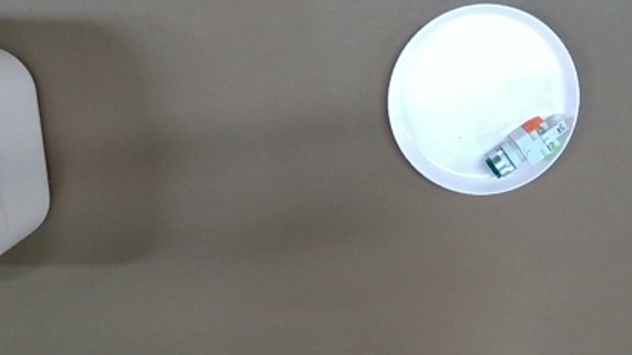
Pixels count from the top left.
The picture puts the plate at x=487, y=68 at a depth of 580 millimeters.
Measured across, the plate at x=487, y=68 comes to 185 millimeters.
